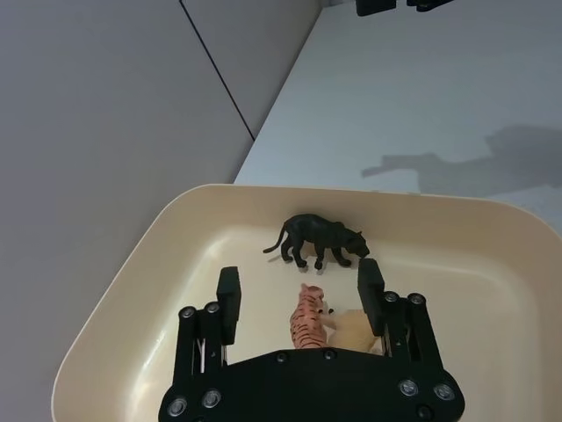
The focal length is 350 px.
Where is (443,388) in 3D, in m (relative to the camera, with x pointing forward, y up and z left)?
(0.109, -0.058, -0.051)

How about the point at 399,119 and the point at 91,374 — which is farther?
the point at 399,119

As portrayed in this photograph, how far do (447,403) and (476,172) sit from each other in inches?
12.85

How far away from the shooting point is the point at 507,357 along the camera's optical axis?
25.8 cm

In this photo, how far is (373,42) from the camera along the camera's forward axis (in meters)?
0.622

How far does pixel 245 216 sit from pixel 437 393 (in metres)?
0.298

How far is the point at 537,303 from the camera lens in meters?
0.259

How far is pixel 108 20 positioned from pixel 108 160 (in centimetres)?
12.5

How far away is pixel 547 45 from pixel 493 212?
0.355m

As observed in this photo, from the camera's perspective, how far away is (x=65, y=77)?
0.905ft

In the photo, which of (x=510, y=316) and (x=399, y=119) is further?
(x=399, y=119)

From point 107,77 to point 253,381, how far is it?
300 millimetres

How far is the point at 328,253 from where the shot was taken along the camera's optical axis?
363 mm

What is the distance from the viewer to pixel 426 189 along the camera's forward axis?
0.381 metres

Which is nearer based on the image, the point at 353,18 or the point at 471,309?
the point at 471,309

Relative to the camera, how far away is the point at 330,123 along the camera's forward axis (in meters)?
0.518

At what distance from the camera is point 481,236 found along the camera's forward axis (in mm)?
285

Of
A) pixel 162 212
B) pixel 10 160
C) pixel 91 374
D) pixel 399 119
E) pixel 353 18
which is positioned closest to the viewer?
pixel 10 160

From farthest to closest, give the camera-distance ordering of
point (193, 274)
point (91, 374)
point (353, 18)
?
point (353, 18), point (193, 274), point (91, 374)

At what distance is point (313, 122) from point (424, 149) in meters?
0.179

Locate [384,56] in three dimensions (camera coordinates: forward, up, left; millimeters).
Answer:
(582, 252, -172)

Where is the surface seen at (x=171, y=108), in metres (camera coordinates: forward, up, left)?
(0.383, 0.108, 0.123)

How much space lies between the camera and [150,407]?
31.6 centimetres
